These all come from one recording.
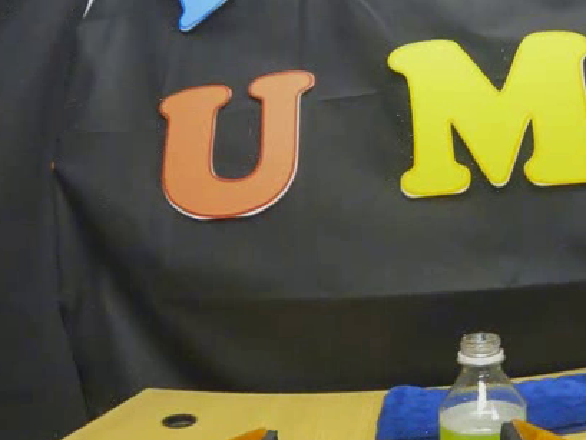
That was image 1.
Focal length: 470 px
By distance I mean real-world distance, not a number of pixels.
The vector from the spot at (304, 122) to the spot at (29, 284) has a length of 582 millimeters.
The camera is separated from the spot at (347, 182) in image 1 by 670 millimeters.
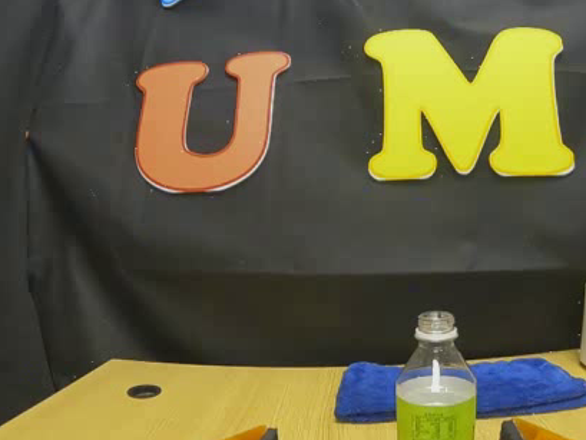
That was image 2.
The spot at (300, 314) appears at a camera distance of 696 millimeters.
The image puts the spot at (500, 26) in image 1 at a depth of 622 millimeters.
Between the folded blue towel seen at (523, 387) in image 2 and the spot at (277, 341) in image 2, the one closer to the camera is the folded blue towel seen at (523, 387) in image 2.
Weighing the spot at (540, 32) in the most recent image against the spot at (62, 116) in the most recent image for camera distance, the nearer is the spot at (540, 32) in the most recent image.
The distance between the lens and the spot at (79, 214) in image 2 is 779 millimeters.
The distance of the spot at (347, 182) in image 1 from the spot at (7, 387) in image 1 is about 707 millimeters.
